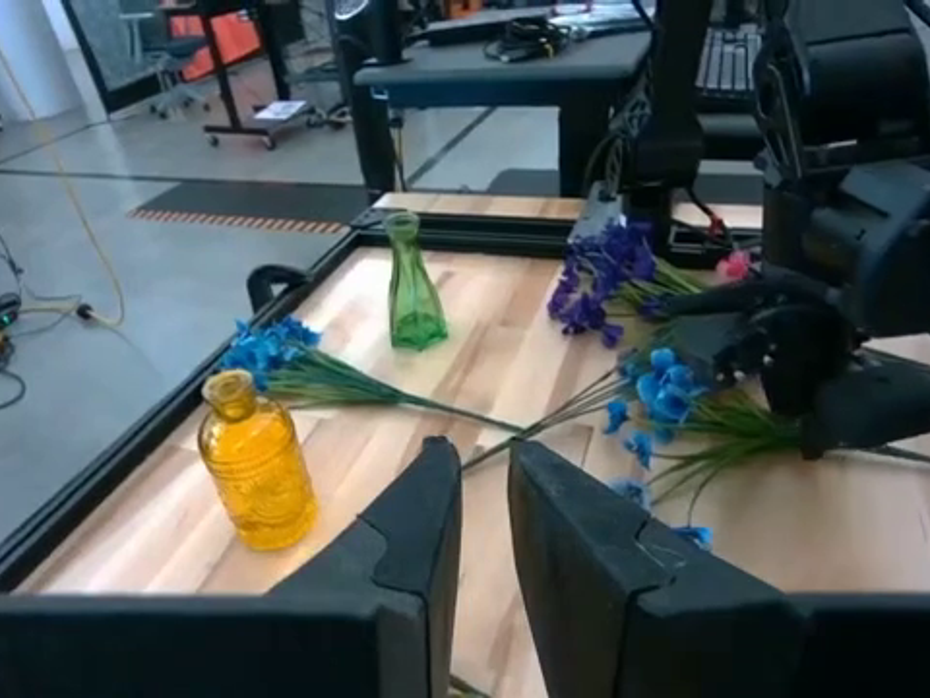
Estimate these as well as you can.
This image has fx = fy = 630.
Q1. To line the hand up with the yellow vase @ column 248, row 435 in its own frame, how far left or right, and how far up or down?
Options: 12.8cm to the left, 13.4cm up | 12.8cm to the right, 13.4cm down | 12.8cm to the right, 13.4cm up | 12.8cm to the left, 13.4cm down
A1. 12.8cm to the left, 13.4cm down

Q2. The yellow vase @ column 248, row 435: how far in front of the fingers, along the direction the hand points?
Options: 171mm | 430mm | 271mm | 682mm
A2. 271mm

